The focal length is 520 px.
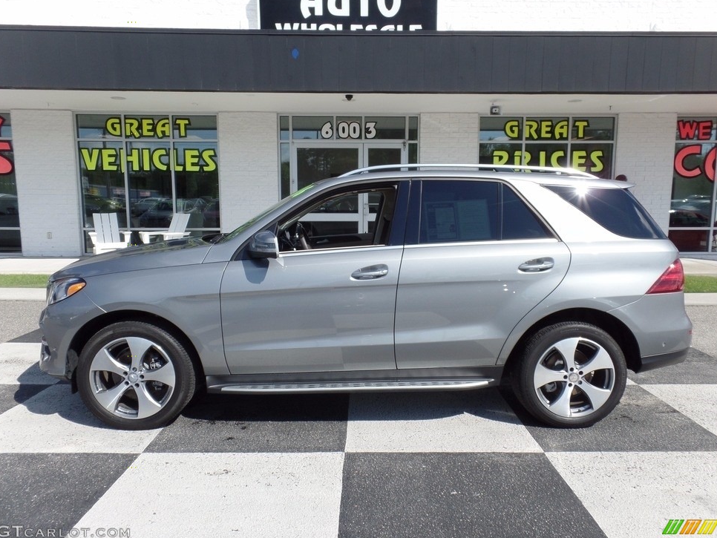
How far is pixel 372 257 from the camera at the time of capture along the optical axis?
11.8 feet

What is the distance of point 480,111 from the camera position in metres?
11.5

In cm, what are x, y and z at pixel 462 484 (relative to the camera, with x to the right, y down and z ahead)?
(61, 127, 304)

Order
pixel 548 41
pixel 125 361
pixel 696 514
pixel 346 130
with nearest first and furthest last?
pixel 696 514, pixel 125 361, pixel 548 41, pixel 346 130

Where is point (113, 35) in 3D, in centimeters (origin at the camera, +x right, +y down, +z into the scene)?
(-406, -387, 855)

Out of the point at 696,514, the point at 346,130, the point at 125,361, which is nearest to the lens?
the point at 696,514

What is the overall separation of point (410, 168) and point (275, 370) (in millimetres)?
1848

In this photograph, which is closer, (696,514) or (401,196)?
(696,514)

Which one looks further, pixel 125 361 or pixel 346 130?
pixel 346 130

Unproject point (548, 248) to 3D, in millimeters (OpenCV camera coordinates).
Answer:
(1334, -146, 3631)

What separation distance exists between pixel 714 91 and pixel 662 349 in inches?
287

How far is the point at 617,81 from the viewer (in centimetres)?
875

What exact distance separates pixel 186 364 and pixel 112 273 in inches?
32.3

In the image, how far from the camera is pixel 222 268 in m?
3.55

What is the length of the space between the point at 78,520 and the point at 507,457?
251 cm

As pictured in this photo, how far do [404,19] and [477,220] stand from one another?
8.52 m

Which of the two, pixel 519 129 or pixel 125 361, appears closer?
pixel 125 361

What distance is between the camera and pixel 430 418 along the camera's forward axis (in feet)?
12.8

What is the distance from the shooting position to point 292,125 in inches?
462

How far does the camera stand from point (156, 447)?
345cm

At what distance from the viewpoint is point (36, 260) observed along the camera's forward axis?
458 inches

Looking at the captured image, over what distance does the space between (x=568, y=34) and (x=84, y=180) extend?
10.7m

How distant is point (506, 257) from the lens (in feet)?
11.7
